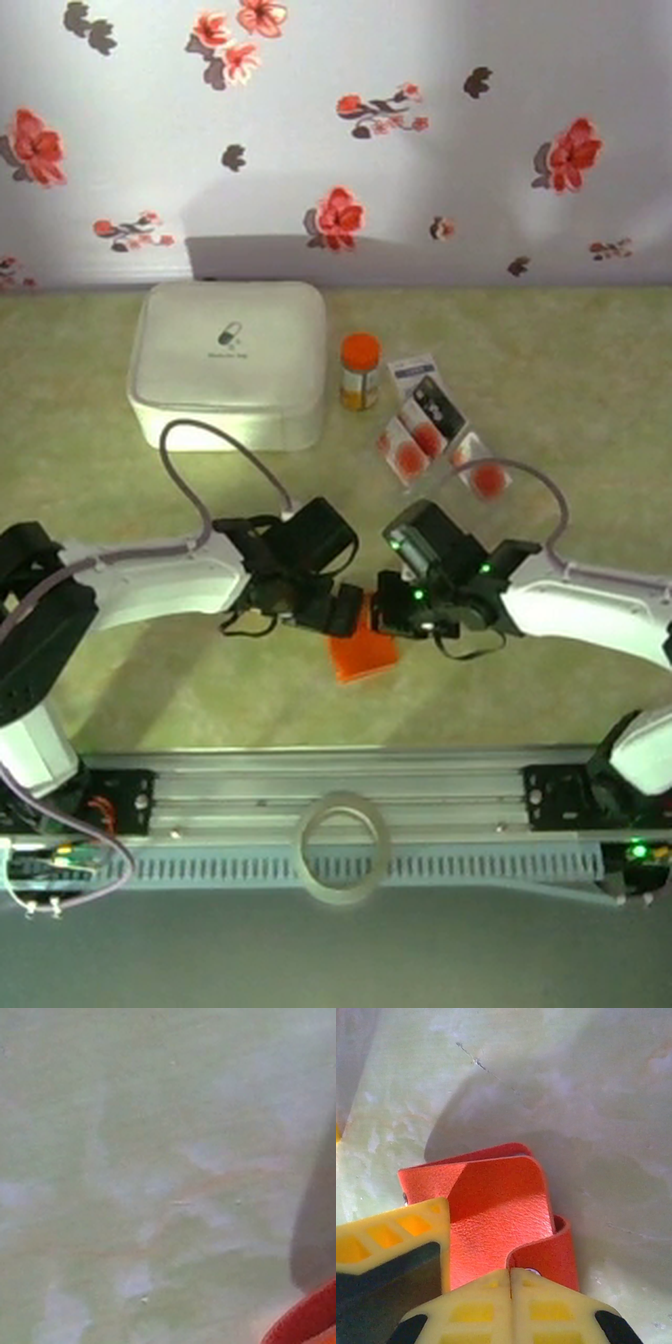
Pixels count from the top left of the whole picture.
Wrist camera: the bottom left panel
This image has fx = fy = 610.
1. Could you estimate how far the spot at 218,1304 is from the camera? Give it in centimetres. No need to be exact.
10 centimetres
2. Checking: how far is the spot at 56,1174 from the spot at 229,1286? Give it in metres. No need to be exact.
0.03 metres
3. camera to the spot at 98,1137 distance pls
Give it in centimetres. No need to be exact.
9 centimetres
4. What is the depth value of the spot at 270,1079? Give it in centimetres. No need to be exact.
9 centimetres
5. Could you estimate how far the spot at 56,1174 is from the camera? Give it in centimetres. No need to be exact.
9 centimetres
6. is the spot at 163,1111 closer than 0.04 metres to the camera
no
